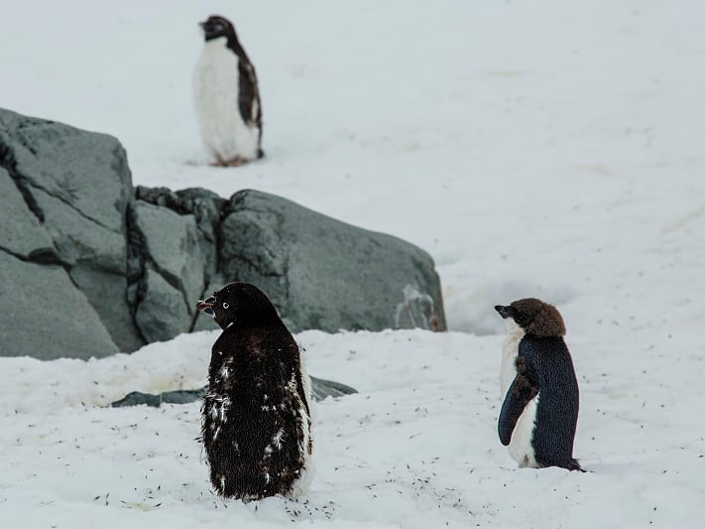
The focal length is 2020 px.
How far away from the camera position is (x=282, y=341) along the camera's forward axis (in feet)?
32.5

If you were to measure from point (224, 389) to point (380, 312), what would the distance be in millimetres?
10189

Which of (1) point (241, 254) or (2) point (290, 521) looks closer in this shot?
(2) point (290, 521)

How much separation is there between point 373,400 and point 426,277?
18.1 ft

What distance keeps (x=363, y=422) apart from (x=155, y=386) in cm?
270

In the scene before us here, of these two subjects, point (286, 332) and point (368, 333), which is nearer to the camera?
point (286, 332)

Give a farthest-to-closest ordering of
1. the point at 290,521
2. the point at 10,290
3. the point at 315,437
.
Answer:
the point at 10,290 > the point at 315,437 > the point at 290,521

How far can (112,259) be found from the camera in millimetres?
18387

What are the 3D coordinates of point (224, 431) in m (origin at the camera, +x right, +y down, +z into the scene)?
(-0.61, 0.79, 9.57)

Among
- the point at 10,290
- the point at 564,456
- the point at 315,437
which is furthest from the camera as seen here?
the point at 10,290

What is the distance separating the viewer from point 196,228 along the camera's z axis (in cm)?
1972

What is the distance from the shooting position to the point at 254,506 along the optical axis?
940cm

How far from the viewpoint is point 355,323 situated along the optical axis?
19.5m

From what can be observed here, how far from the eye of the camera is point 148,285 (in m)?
18.4

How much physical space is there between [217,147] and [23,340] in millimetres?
14197

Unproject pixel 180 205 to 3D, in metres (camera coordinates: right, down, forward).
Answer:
(-1.71, -0.58, 20.20)

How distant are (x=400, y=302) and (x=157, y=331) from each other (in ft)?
9.18

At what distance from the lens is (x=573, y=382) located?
1168cm

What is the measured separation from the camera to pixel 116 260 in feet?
60.4

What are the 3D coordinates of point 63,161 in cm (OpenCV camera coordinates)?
(-272, -97, 1907)

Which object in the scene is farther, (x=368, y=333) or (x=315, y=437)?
(x=368, y=333)

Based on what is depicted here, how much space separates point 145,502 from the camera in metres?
9.59

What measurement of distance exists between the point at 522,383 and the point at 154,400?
4007 millimetres
